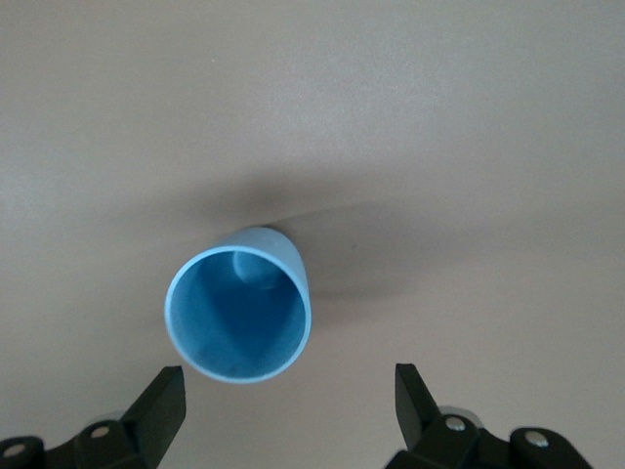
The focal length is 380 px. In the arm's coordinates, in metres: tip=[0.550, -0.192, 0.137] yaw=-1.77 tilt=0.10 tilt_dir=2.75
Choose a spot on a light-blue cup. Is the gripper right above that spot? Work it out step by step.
Light-blue cup: at (237, 302)
Going straight down, the gripper lands at: (303, 270)
Error right in the image ≈ -0.049 m
Error up in the image ≈ -0.016 m
Image right, in the arm's axes = (cos(yaw), sin(yaw)) = (cos(-1.77), sin(-1.77)) = (-0.198, -0.980)
Image up, in the arm's axes = (-sin(yaw), cos(yaw)) = (0.980, -0.198)
Move = error right × image right + error up × image up = -0.049 × (-0.198, -0.980) + (-0.016) × (0.980, -0.198) = (-0.006, 0.051) m
Target = tip + move = (0.550, -0.192) + (-0.006, 0.051) = (0.544, -0.141) m
Length of the move = √((-0.006)² + 0.051²) = 0.051 m
Lined up (within 0.02 m)? 0.051 ≥ 0.02, so no
